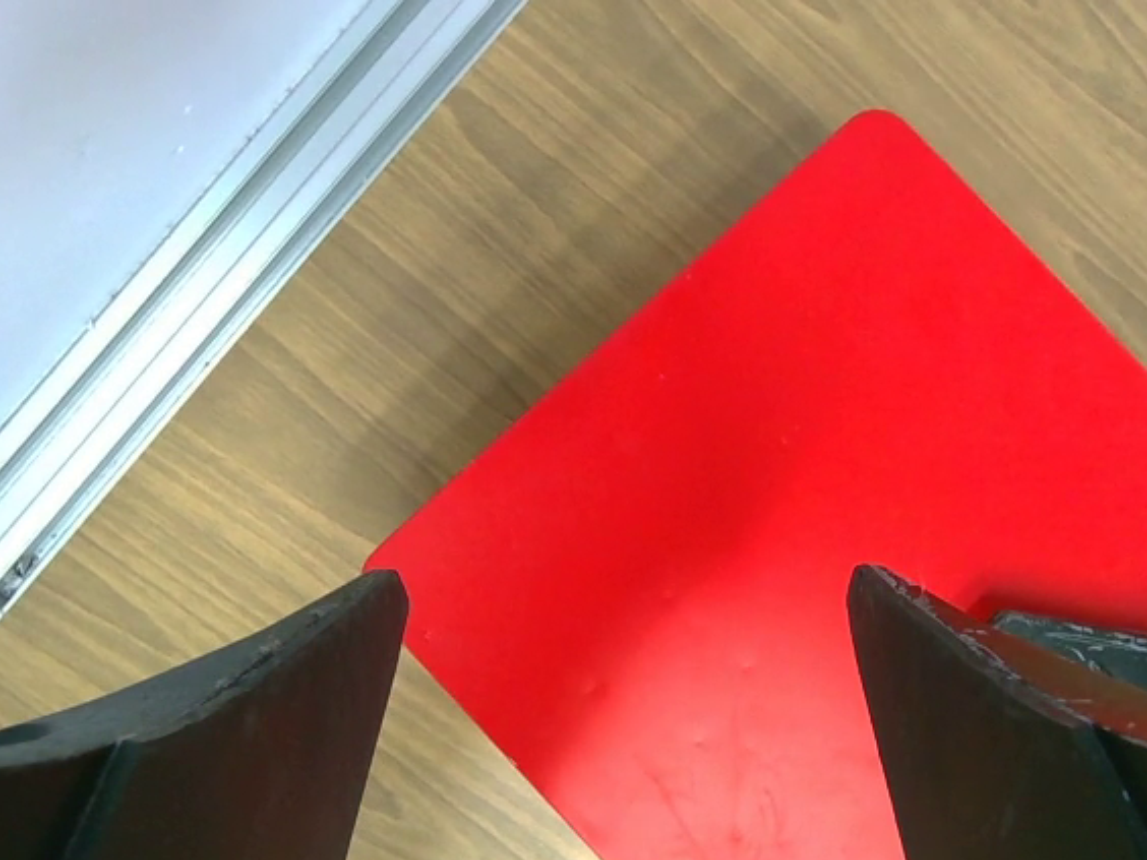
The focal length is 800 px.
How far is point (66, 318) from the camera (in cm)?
32.9
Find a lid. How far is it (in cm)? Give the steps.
Location: (830, 549)
Opposite edges: (544, 798), (1081, 304)
Size in the image = sqrt((1081 - 544)**2 + (798 - 304)**2) = 730 px
Physical size ~ 24.5 cm
Distance = focal length * physical size / size in the image = 800 * 24.5 / 730 = 26.8 cm
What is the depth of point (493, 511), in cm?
26.8
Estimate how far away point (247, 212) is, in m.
0.340
